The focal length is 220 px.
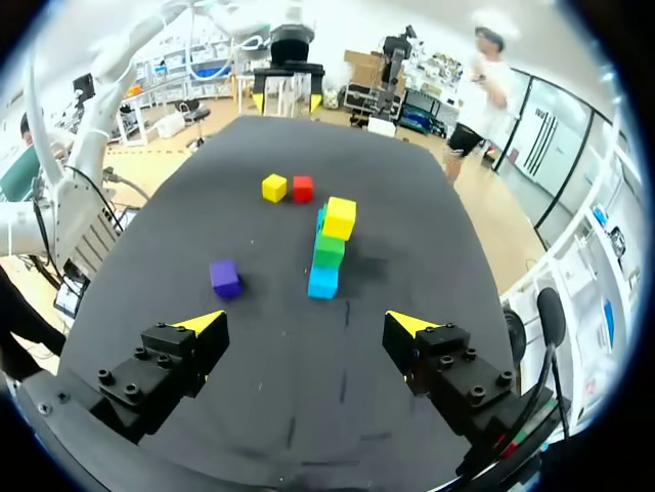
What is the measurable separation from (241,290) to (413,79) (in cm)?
450.9

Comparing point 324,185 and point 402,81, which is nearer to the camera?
point 324,185

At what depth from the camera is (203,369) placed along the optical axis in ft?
0.23

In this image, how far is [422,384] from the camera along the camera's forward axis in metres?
0.06

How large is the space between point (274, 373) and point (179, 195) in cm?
34.0

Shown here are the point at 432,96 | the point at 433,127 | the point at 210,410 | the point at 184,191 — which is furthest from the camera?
the point at 433,127

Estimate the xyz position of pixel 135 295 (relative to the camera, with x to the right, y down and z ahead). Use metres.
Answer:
(-0.236, 0.075, 0.208)

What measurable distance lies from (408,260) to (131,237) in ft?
1.47

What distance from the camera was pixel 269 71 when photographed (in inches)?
12.34

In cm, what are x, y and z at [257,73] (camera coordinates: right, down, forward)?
(-10.8, -31.7, 31.4)

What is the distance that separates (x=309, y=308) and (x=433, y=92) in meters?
4.62

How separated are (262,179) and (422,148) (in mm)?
573

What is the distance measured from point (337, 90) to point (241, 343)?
4188 mm

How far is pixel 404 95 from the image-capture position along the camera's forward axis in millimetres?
2872

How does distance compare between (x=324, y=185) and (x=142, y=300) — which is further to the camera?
(x=324, y=185)

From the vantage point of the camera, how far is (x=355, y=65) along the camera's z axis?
267.4cm

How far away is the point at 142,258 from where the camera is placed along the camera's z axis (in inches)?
9.68

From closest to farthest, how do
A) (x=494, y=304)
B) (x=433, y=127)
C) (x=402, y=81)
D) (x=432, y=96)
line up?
(x=494, y=304) < (x=402, y=81) < (x=432, y=96) < (x=433, y=127)

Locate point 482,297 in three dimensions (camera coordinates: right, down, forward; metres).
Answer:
(0.279, 0.097, 0.268)

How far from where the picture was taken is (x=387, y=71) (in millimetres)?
1783

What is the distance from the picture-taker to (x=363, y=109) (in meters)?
3.08

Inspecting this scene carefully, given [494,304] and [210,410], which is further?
[494,304]

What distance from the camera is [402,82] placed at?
258.7 cm
